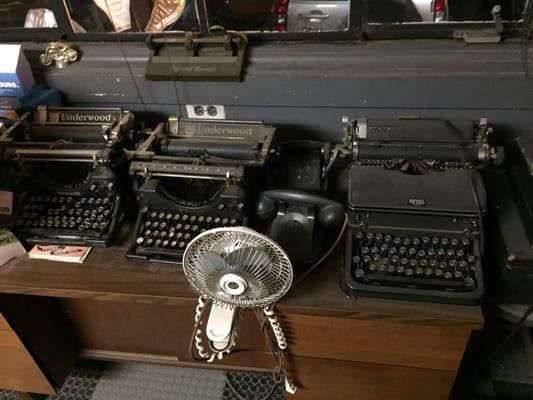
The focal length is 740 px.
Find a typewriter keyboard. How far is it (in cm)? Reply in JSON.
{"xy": [415, 262], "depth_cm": 169.7}
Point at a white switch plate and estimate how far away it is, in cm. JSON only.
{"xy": [206, 111], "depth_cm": 217.0}
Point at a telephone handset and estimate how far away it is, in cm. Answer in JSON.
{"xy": [299, 222], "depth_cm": 182.1}
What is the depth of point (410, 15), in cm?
206.0
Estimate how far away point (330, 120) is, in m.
2.13
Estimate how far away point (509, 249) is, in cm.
168.9
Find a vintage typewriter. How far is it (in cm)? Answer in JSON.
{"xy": [416, 209], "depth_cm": 171.7}
